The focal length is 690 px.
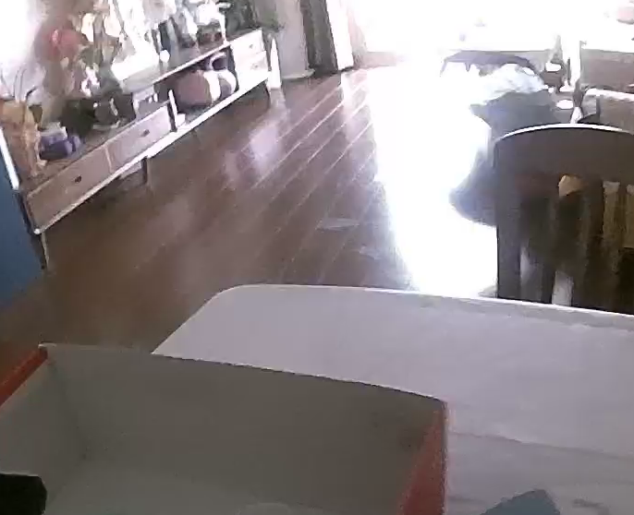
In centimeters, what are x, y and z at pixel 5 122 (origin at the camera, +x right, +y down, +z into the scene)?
(-114.8, -56.0, 241.9)

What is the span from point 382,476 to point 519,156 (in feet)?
2.406

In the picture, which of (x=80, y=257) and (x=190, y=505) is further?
(x=80, y=257)

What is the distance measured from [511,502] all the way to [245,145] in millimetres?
3314

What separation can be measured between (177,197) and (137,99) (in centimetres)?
54.7

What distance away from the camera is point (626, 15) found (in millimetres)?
4026

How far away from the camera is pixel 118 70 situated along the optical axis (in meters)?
3.238

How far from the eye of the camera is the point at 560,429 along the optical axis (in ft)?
1.552

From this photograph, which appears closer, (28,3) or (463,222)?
(463,222)

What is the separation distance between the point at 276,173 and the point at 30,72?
1.210 metres

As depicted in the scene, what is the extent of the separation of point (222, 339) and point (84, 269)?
2.090 meters

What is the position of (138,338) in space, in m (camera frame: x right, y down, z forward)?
(-0.552, 0.245, 2.083)

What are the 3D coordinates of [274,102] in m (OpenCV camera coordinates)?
(-0.238, -0.974, 4.266)

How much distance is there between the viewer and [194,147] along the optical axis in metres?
3.697

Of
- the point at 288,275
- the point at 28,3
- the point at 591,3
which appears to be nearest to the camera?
the point at 288,275

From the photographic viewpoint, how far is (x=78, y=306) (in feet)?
7.577

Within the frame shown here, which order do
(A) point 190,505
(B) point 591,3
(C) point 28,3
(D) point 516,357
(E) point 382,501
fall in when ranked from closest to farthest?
(E) point 382,501
(A) point 190,505
(D) point 516,357
(C) point 28,3
(B) point 591,3

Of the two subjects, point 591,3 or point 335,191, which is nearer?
point 335,191

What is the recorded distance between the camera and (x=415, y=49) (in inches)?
187.85

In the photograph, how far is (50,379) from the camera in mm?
452

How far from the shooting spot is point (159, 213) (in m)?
2.946

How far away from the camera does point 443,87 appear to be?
11.367 feet

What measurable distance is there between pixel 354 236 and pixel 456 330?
1.937 meters
